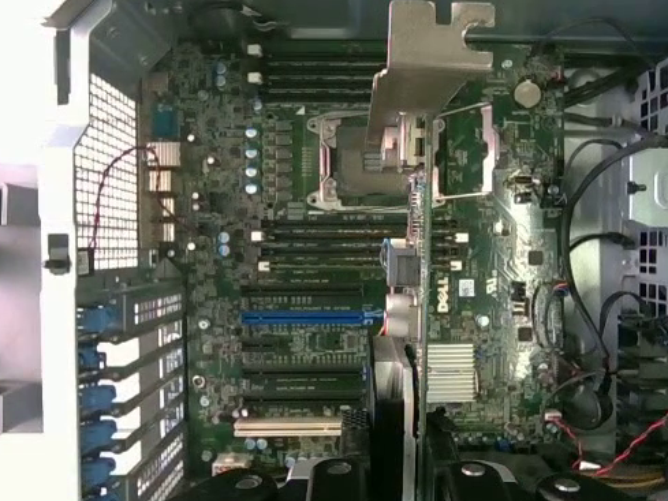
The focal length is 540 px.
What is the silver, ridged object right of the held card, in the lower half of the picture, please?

A metal heatsink.

what depth is the gpu located at <424, 86> at
Answer in inches.

5 inches.

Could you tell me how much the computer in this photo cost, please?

Sorry, the photo doesn't show its price.

What's the length of the vector from the gpu located at <424, 86> to the motherboard located at <306, 273>? Answer in inches.

11 inches.

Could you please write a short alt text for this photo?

An expansion card with a metal bracket is held over a green motherboard inside an open computer case.

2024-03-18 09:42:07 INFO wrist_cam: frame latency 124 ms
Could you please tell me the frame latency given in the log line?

124 ms.

